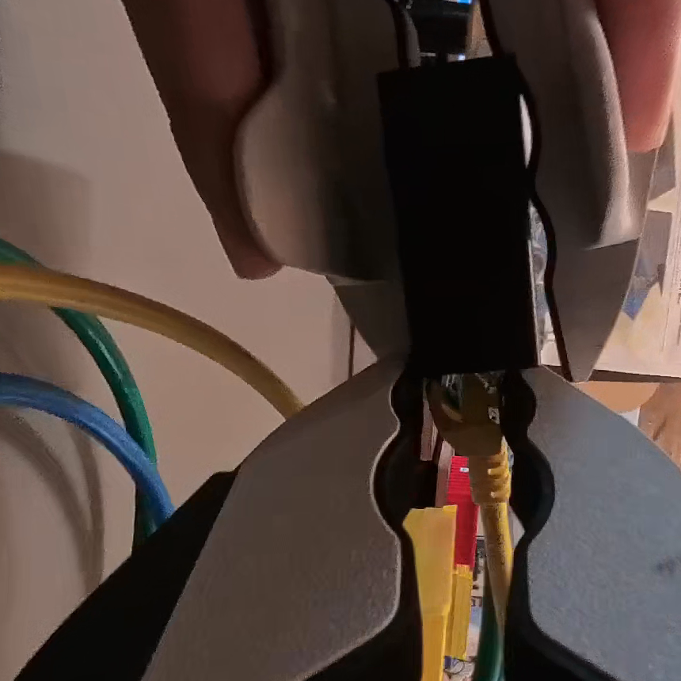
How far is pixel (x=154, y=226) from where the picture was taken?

The camera is 0.221 m from pixel (x=154, y=226).

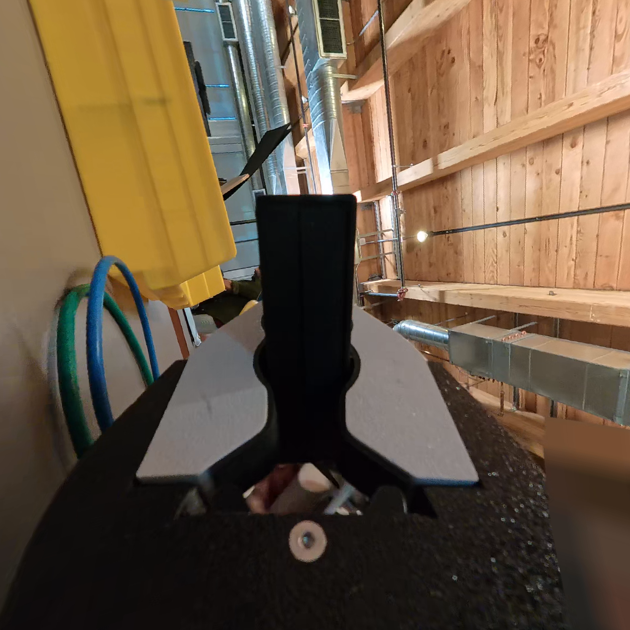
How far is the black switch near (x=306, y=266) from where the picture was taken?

The camera is 0.080 m from the black switch near (x=306, y=266).

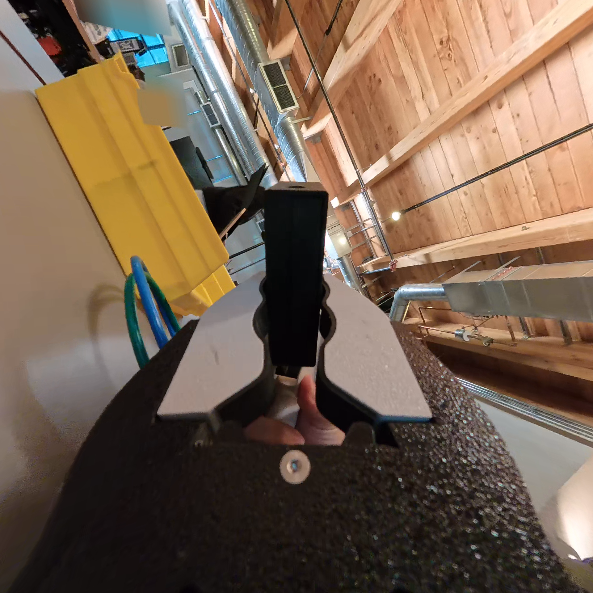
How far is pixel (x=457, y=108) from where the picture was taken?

The camera is 2.005 m from pixel (x=457, y=108).

